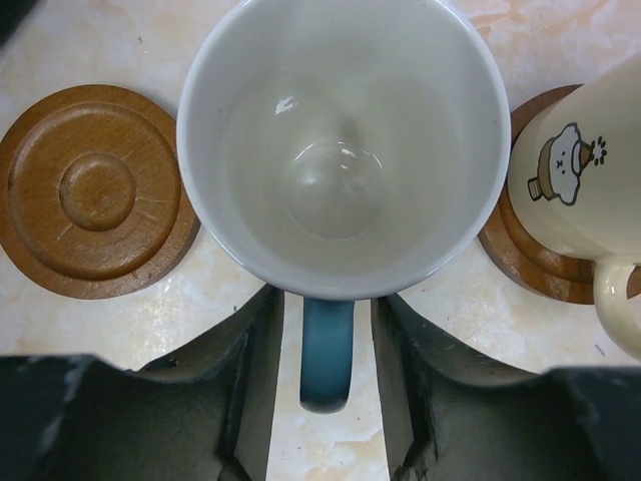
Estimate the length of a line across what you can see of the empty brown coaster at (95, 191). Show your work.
Actual size: about 10.9 cm
Edge pixels: (65, 90), (114, 296)
Size in the image = sqrt((114 - 65)^2 + (296 - 90)^2) = 212 px
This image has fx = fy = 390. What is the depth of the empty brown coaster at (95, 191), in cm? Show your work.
Depth = focal length * actual size / size in the image = 390 * 10.9 / 212 = 20.1 cm
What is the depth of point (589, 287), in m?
0.19
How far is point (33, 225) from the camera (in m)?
0.20
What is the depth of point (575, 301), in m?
0.19
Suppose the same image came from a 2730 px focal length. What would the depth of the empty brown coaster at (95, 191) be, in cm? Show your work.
Depth = focal length * actual size / size in the image = 2730 * 10.9 / 212 = 140.4 cm
